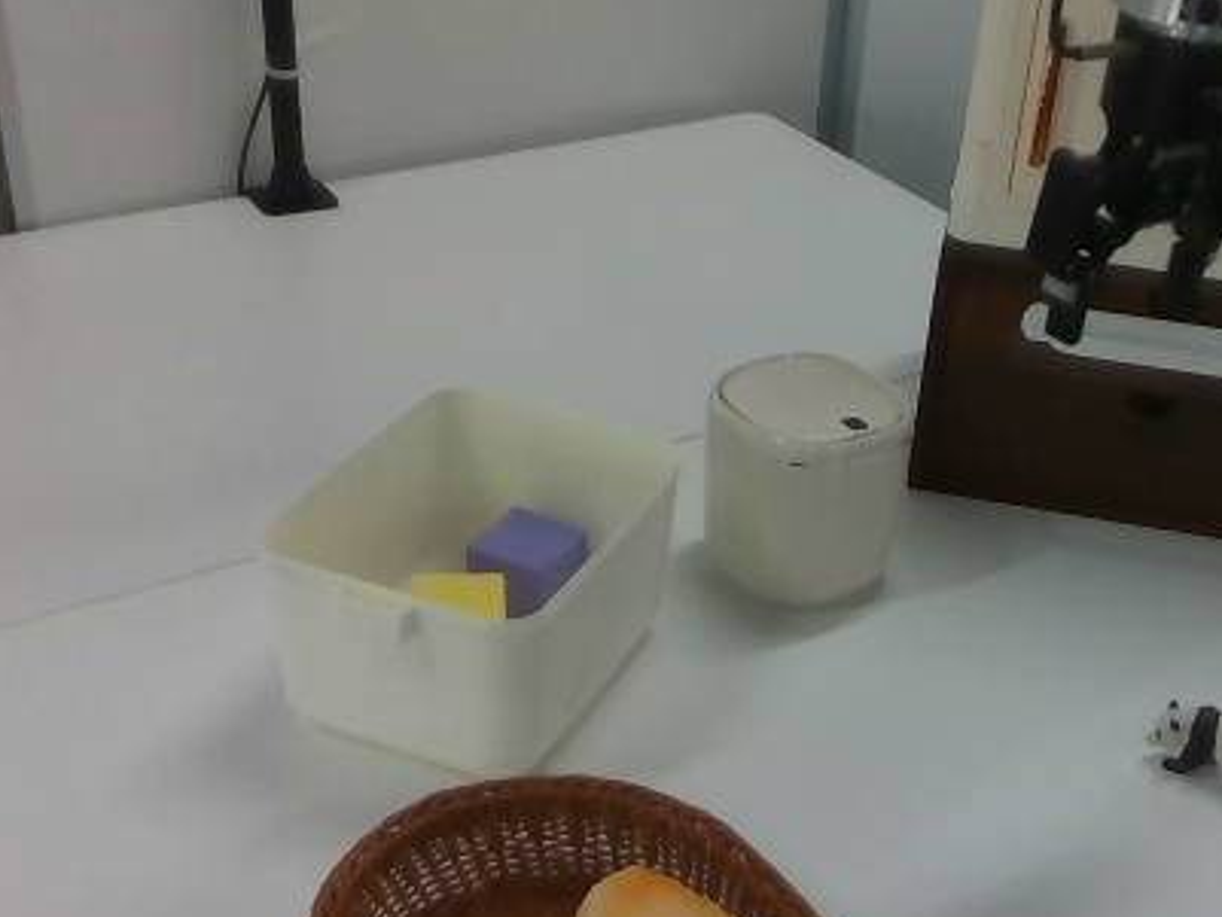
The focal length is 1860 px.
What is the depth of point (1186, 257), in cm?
101.9
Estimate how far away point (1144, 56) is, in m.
0.917
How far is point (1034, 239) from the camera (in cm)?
94.9
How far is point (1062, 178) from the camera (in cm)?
92.8
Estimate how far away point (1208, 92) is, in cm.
90.6
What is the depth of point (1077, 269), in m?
0.955
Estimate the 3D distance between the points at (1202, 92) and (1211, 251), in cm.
12.3
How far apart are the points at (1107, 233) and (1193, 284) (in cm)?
9.2
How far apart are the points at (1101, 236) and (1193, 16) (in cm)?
12.0
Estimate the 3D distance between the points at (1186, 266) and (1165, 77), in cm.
14.1
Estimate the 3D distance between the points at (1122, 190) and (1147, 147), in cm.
2.4
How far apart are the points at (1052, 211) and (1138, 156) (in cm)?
5.1
